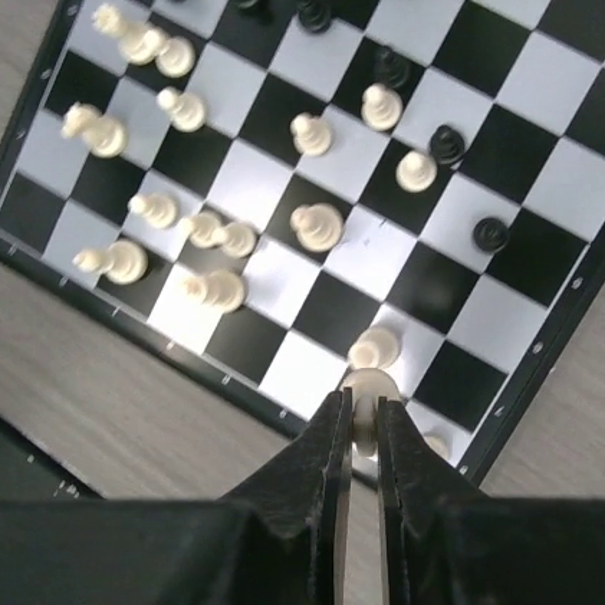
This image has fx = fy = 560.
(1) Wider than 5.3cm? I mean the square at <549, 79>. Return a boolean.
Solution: false
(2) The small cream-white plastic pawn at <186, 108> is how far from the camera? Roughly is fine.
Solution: 24cm
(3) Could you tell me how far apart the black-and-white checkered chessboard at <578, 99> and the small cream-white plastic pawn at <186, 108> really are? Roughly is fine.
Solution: 16cm
